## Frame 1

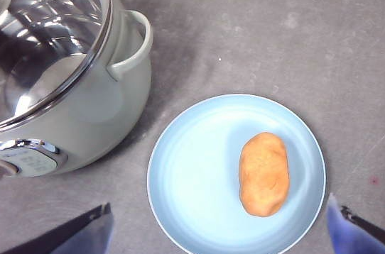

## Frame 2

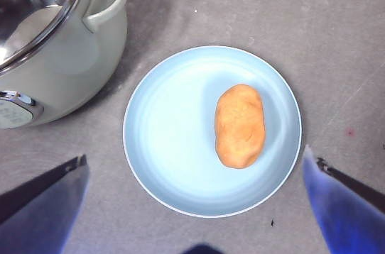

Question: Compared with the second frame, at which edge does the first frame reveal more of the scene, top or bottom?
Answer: Top

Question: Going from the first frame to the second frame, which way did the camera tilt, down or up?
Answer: Down

